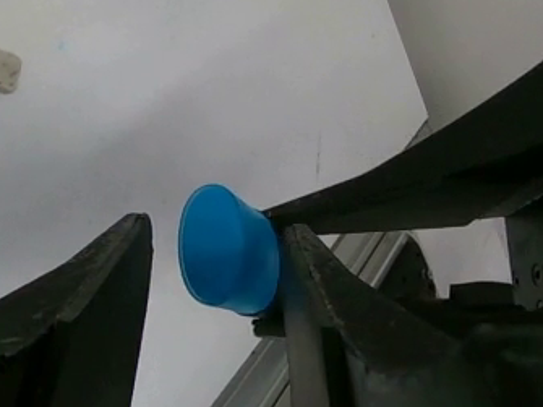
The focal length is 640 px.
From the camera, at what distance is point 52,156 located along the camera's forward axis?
0.358 meters

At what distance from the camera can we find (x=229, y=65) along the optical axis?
483mm

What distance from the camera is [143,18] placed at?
41.8 cm

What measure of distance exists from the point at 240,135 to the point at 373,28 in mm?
256

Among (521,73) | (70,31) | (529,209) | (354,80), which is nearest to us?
(529,209)

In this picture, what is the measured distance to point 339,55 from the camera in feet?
1.994

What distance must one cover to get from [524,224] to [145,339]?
0.912ft

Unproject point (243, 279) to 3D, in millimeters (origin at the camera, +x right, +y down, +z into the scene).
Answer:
(-6, 17, 143)

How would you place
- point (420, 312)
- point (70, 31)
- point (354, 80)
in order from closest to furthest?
1. point (420, 312)
2. point (70, 31)
3. point (354, 80)

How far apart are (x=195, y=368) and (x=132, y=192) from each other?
0.419ft

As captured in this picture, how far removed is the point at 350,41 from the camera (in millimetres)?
626

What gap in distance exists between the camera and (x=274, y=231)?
0.569 ft

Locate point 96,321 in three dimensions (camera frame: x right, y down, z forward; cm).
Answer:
(-2.7, 1.8, 9.8)

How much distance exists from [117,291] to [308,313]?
0.040 m

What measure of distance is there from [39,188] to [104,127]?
0.197 ft

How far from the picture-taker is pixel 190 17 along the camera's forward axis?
453mm

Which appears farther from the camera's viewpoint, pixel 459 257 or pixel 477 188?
pixel 459 257

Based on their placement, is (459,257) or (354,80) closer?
(354,80)

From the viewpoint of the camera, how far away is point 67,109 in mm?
367

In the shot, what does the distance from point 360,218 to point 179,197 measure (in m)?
0.269

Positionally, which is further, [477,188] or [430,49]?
[430,49]

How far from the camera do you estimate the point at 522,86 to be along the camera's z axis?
5.57 inches

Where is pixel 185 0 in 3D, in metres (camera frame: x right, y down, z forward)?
(-0.062, -0.147, 0.450)
